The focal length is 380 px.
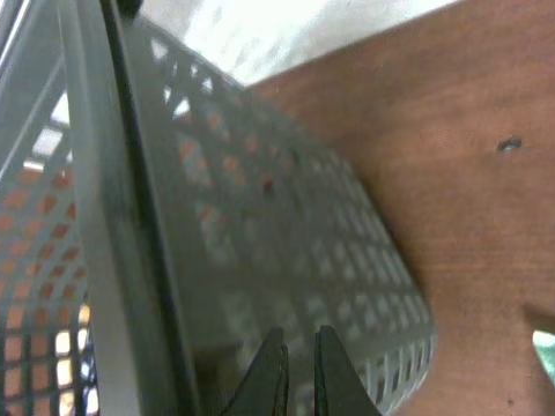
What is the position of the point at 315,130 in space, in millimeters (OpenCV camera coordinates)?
(43, -88, 420)

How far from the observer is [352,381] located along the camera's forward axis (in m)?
0.07

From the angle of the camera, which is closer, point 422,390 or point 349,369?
point 349,369

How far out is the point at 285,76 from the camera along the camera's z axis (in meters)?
0.47

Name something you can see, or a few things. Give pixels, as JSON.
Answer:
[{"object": "outer wall", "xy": [286, 230]}]

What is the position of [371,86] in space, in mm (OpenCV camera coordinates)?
(97, -125, 378)

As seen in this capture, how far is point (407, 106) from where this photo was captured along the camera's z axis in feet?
1.13

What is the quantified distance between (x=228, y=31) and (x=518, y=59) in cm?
27.8

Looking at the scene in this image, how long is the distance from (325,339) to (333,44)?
15.37 inches

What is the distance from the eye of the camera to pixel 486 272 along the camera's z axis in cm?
27.8

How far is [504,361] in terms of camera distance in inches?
10.29

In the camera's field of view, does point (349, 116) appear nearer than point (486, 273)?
No

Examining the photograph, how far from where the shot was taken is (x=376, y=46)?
1.248ft

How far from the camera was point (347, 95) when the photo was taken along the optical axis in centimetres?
39.7

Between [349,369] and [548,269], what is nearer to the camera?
[349,369]

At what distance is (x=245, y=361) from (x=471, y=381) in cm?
24.8

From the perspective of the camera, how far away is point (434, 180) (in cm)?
31.8

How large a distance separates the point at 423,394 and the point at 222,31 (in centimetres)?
39.4
